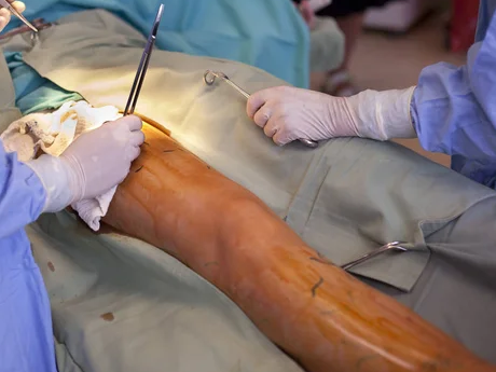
1. What's the depth of the surgical forceps at (225, 78) in this frame? [cm] Digits only.
121.9
2. Is the camera closer to the white latex glove at (330, 114) than to point (13, 83)? Yes or no?
Yes
3. How far is the surgical forceps at (225, 78) from point (116, 283)? [cm] Digits only.
29.1
